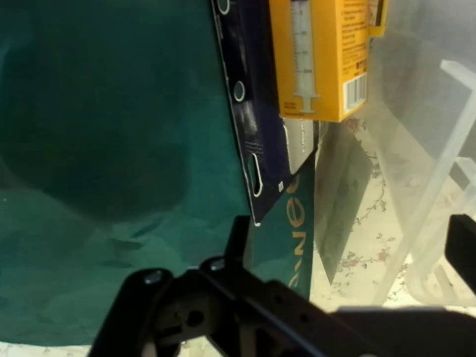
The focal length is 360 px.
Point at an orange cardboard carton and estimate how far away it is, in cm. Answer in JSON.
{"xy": [324, 60], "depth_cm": 20.2}
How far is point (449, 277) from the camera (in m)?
0.28
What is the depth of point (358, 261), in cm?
31.4
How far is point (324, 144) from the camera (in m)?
0.37
